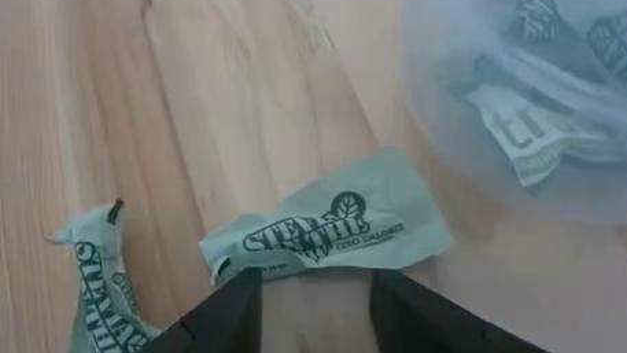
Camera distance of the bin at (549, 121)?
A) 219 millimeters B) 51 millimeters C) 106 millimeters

C

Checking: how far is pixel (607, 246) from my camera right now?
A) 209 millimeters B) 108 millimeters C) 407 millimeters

B

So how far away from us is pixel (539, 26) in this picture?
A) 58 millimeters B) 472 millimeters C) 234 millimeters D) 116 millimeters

D

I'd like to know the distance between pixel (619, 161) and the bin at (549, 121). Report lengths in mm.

18 millimeters

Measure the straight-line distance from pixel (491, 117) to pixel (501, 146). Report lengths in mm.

8 millimeters

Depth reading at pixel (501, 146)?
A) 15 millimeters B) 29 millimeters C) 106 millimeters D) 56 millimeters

C

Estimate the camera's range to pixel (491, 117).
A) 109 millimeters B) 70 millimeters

A

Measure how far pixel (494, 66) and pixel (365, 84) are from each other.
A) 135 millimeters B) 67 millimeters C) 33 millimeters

C

